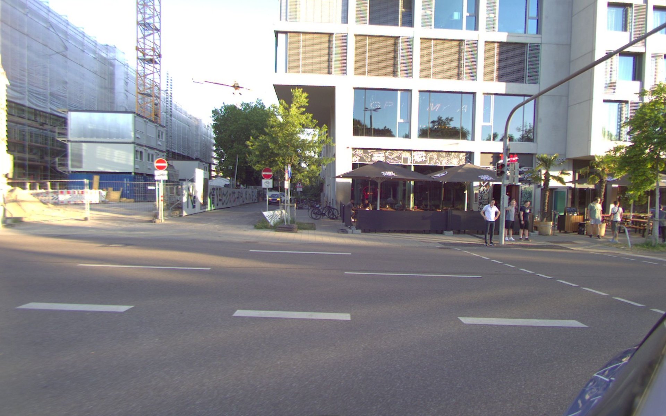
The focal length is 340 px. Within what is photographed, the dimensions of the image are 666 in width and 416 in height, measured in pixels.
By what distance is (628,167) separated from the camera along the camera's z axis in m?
15.2

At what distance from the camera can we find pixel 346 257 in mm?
9355

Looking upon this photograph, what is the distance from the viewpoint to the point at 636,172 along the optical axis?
1447 cm

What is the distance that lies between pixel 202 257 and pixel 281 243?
3.76 meters

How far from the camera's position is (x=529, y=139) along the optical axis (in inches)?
886

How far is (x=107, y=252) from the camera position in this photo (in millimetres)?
9173

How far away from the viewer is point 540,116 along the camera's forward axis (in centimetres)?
2235

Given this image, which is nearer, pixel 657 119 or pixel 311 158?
pixel 657 119

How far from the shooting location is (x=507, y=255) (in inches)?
420

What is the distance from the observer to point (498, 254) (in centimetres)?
1092

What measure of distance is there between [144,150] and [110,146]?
10.1ft

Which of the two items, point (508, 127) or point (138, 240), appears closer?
point (138, 240)

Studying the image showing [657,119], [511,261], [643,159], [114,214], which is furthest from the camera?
[114,214]

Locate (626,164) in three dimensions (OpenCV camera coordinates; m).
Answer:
(13.03, -1.67, 15.04)

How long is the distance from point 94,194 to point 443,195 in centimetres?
5915

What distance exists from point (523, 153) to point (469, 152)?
145 inches

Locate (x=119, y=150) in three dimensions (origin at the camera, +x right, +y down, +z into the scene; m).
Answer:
(-20.21, -4.97, 33.26)

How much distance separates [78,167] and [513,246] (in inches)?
1465

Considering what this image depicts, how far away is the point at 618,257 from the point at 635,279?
460cm

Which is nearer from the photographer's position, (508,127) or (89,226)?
(508,127)

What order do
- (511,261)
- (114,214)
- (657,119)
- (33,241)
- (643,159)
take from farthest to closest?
(114,214) > (643,159) > (657,119) > (33,241) > (511,261)

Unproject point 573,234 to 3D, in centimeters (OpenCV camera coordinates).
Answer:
(1183, 142, 1664)

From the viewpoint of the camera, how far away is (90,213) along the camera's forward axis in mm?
19646
